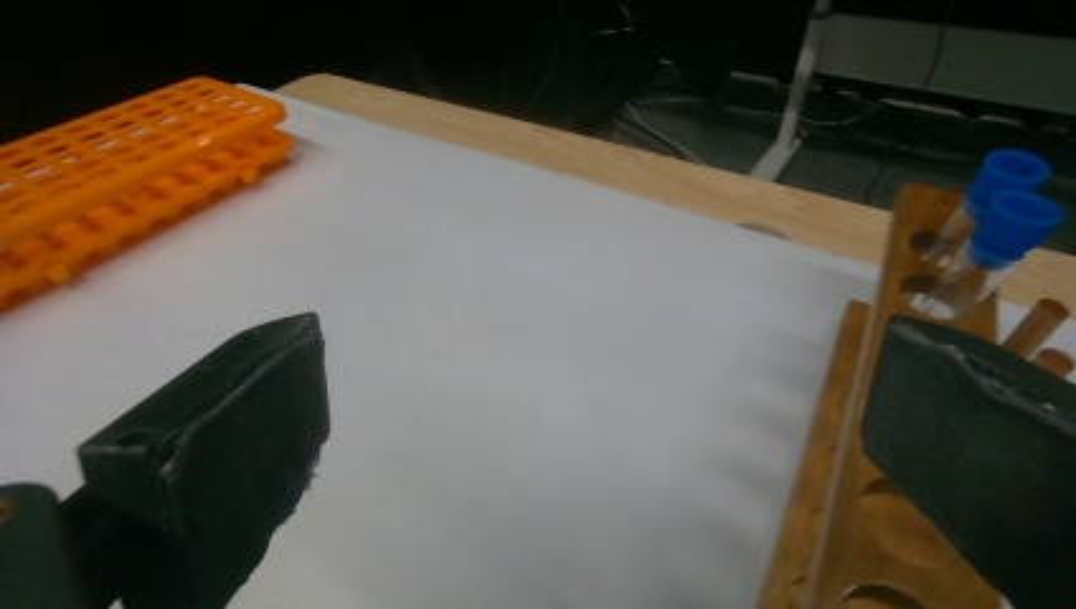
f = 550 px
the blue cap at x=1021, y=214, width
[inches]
Looks like 0.6 inches.

